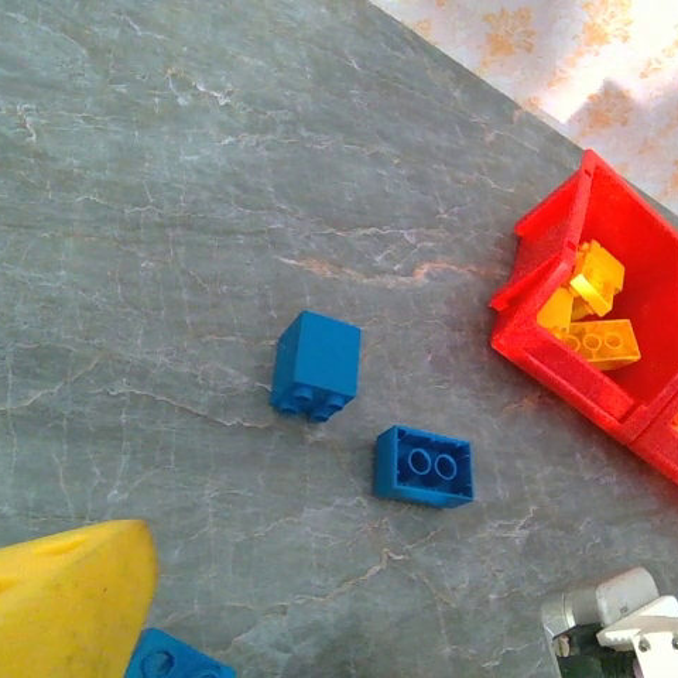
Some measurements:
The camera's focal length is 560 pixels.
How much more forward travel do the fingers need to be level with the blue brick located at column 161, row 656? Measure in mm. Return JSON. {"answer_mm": 41}
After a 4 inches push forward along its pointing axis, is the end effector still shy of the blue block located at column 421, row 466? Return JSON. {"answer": true}
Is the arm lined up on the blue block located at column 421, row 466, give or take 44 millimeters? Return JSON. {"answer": false}
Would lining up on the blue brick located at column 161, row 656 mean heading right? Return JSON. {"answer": false}
